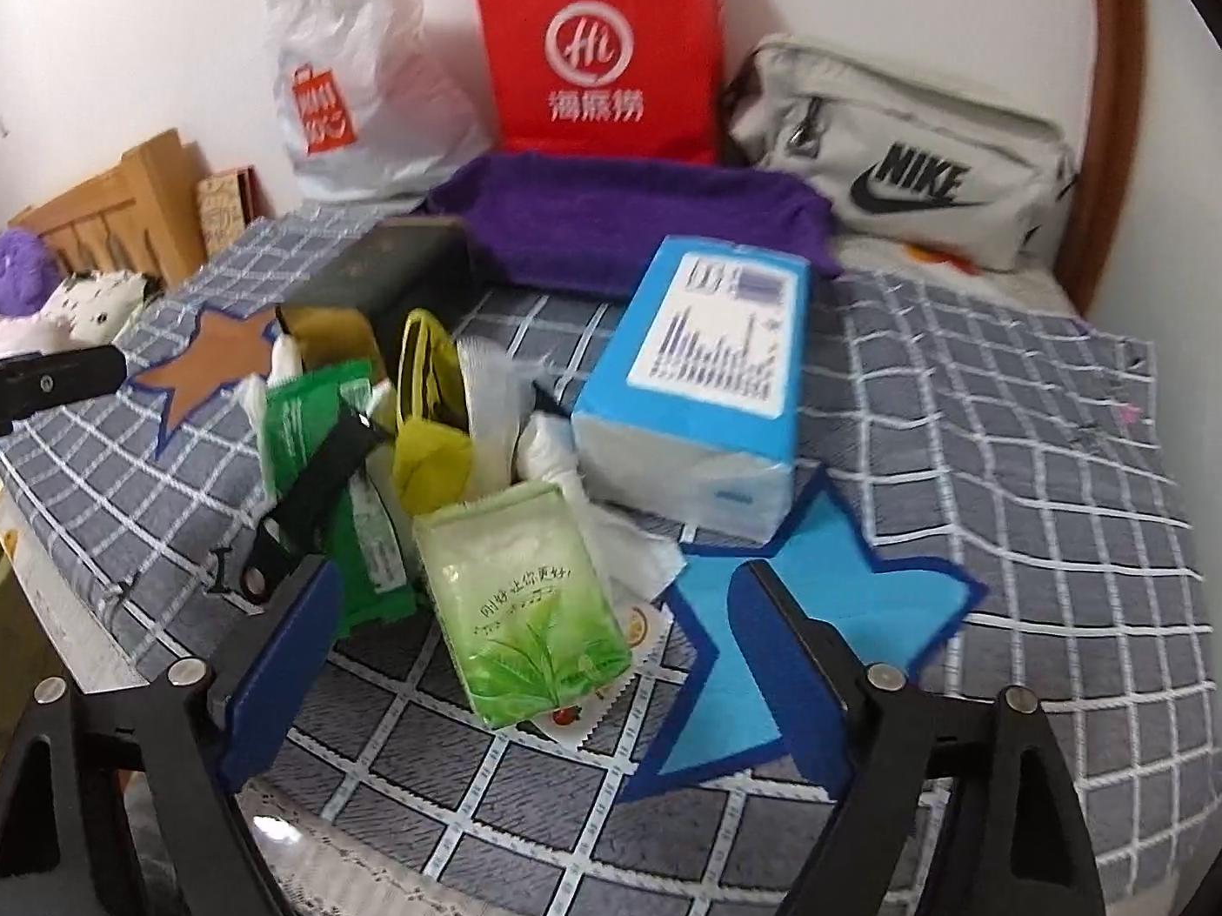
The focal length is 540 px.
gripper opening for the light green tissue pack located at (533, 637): 5.4 centimeters
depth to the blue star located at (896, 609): 17.3 centimeters
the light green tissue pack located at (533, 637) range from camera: 16.1 centimeters
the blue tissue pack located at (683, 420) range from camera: 19.8 centimeters
